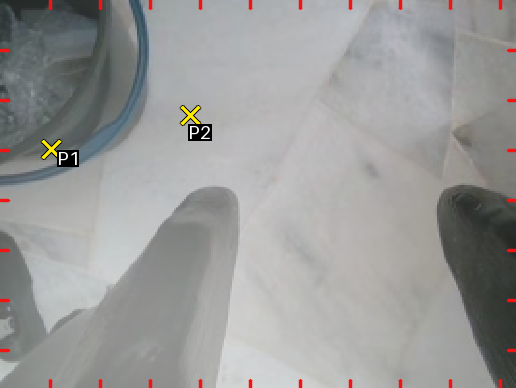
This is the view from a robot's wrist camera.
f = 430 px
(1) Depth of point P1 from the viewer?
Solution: 0.449m
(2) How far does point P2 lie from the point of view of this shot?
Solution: 0.649m
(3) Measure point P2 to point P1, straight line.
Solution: 0.240m
